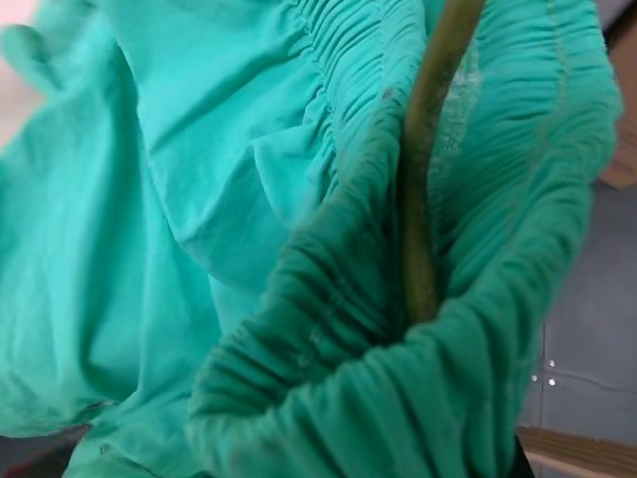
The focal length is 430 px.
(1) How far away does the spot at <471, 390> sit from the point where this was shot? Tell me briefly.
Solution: Maybe 6.2 cm.
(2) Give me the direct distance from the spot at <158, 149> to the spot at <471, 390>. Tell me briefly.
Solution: Somewhere around 12.4 cm.
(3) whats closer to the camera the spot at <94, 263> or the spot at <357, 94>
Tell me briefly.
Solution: The spot at <357, 94>, it seems.
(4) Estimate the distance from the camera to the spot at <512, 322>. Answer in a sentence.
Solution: It's about 6.8 cm away.
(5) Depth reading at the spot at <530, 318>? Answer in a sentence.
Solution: The depth is 7.0 cm.
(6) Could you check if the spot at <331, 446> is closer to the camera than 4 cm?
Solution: no
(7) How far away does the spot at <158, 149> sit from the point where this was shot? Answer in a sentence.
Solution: It's 14.5 cm away.
